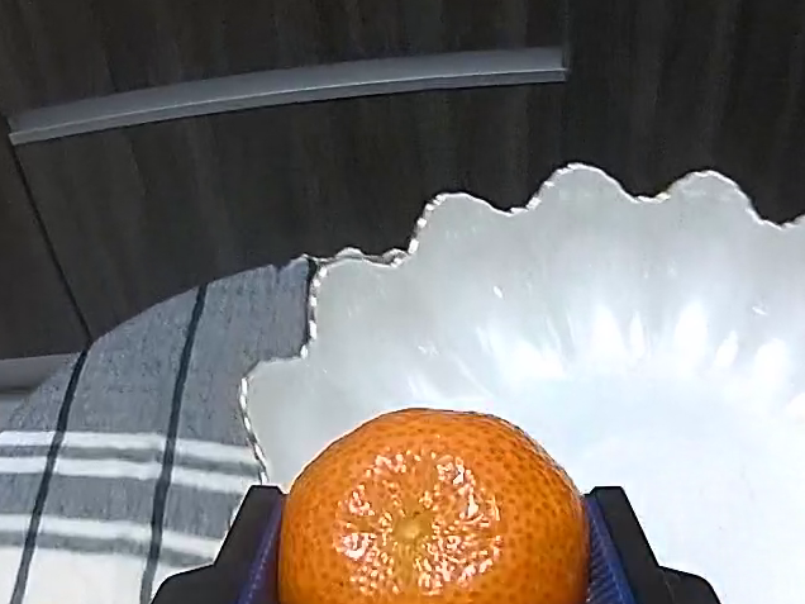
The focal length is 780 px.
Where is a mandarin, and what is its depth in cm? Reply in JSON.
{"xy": [432, 534], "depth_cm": 9.5}
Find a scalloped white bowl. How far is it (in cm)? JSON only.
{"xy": [791, 421], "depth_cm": 31.0}
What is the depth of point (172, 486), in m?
0.32
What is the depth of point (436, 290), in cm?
32.9
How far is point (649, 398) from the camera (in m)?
0.33
